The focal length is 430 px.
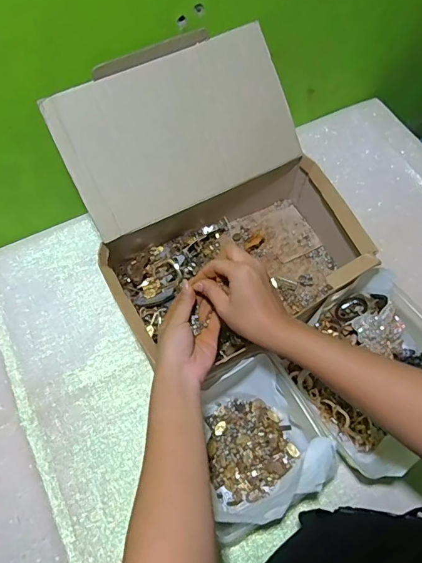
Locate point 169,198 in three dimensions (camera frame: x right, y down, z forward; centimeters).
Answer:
(-5.6, -11.4, 59.1)

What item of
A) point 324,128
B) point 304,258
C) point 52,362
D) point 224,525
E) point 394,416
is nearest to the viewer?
point 394,416

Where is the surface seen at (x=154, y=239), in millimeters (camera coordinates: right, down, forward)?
(-83, -62, 636)

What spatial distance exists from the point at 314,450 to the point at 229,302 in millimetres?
193

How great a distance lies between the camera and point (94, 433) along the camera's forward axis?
0.56 m

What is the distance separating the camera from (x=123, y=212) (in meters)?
0.57

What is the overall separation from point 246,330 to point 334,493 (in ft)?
0.80

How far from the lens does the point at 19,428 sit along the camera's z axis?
22.28 inches

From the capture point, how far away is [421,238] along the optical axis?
682 millimetres

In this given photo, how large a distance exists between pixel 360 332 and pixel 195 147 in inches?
13.19

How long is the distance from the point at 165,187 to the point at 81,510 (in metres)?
0.42

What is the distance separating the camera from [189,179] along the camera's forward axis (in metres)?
0.60

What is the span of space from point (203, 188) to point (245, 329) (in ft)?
0.79

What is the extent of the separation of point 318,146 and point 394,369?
0.52 m

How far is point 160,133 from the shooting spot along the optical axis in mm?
577

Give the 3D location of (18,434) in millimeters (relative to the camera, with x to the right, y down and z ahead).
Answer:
(-251, 199, 563)

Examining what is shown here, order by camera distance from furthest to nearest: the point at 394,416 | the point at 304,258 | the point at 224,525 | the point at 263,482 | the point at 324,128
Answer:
the point at 324,128, the point at 304,258, the point at 263,482, the point at 224,525, the point at 394,416

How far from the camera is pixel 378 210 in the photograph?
0.71m

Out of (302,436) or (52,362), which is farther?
(52,362)

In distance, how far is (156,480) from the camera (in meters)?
0.36

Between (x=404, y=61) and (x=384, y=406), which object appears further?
(x=404, y=61)

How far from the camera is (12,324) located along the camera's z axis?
24.97 inches
